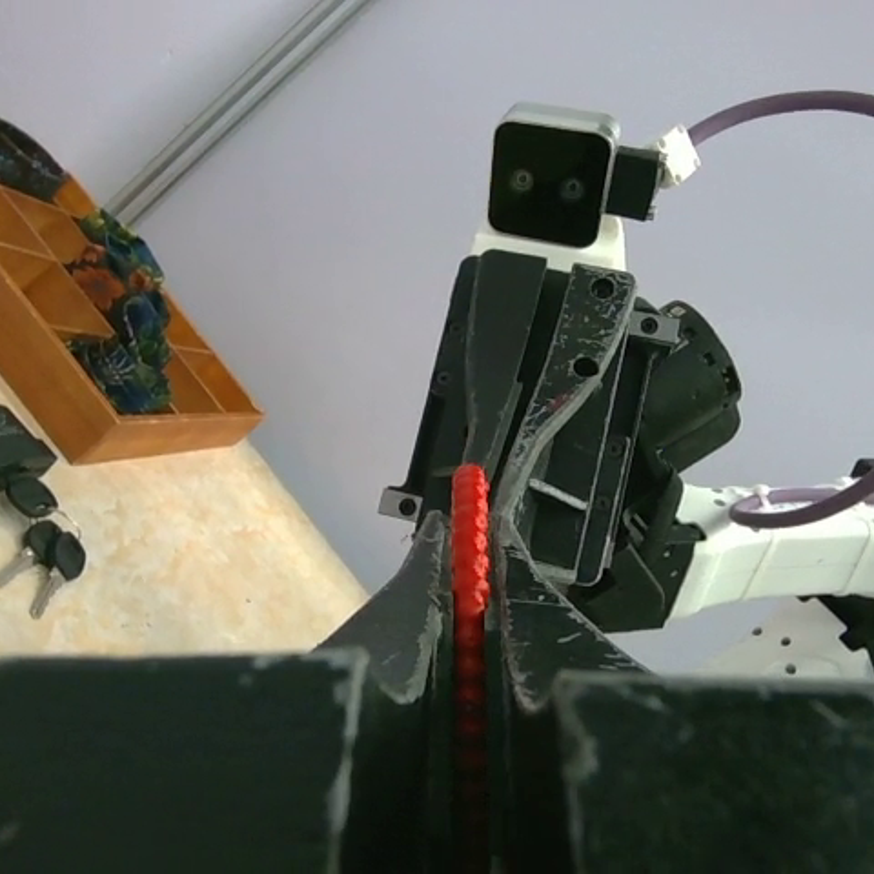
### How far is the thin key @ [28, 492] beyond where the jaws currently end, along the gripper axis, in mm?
161

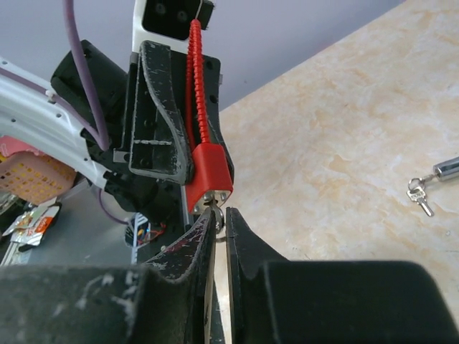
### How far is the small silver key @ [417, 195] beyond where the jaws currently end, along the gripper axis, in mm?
122

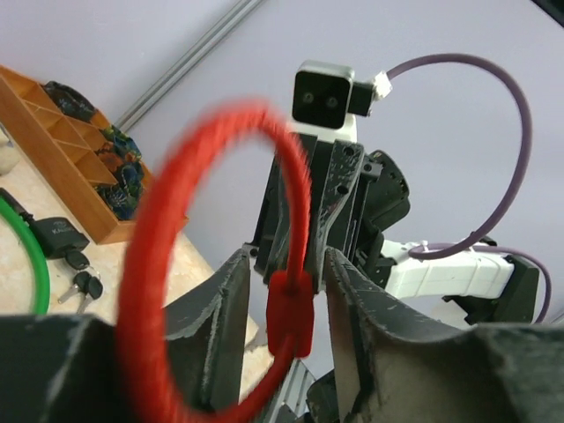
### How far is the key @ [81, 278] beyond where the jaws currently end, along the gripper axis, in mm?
129

